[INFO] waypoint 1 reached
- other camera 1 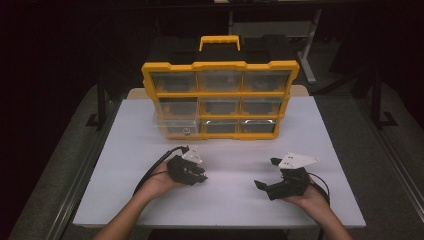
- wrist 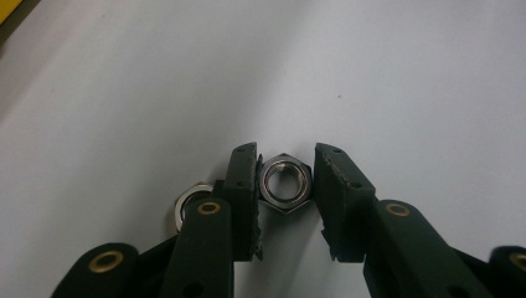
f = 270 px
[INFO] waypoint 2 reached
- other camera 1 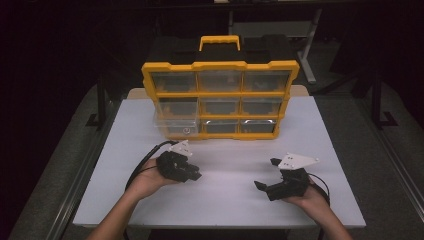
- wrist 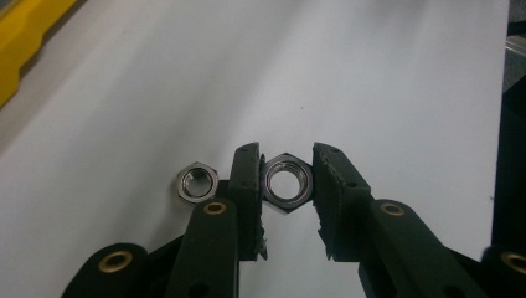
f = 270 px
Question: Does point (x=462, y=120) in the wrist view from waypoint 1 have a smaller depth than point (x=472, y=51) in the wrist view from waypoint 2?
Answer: yes

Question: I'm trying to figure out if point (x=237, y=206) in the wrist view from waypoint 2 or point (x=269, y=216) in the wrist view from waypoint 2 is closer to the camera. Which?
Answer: point (x=237, y=206) in the wrist view from waypoint 2

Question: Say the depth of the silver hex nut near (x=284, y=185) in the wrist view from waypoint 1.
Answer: approximately 9.6 centimetres

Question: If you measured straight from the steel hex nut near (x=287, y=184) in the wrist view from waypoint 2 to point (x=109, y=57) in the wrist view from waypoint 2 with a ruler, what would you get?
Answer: approximately 13.5 centimetres

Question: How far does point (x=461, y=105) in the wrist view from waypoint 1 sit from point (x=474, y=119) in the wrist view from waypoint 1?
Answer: approximately 0.9 centimetres

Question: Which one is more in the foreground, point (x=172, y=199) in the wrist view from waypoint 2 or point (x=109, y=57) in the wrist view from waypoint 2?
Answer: point (x=172, y=199) in the wrist view from waypoint 2

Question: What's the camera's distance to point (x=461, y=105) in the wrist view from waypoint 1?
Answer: approximately 12.5 centimetres

